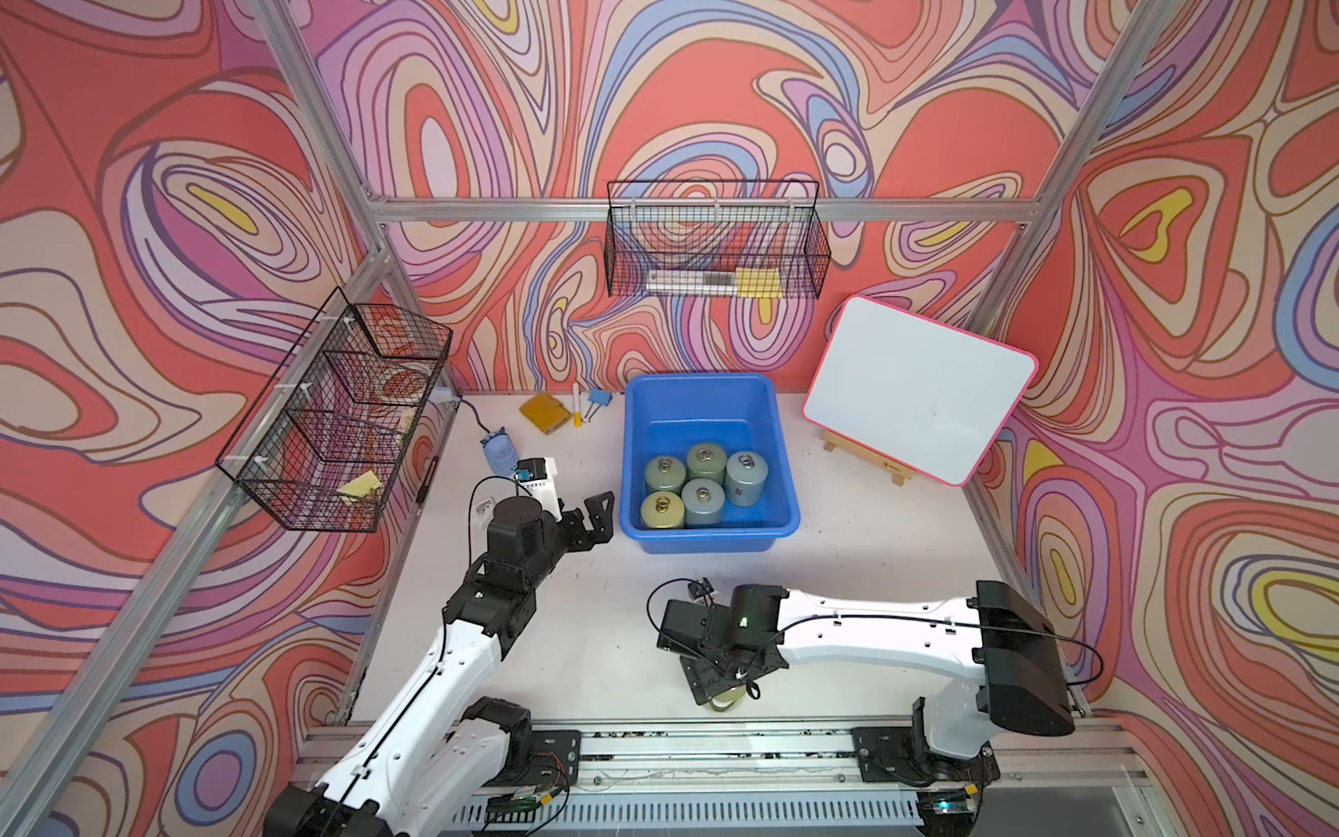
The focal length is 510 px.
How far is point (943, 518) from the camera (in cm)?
100.8
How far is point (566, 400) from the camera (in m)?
1.215
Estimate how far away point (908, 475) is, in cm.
102.6
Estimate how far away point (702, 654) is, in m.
0.575
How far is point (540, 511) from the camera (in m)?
0.610
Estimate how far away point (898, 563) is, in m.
0.951
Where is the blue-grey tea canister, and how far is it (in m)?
(703, 499), 0.927 m
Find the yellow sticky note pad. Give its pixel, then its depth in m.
(547, 414), 1.175 m
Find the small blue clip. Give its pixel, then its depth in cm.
(598, 397), 121.4 cm
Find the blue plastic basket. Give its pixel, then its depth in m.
(664, 415), 1.148 m
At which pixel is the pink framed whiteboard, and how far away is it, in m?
(932, 410), 0.974 m
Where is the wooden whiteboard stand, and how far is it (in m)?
(832, 441), 1.080 m
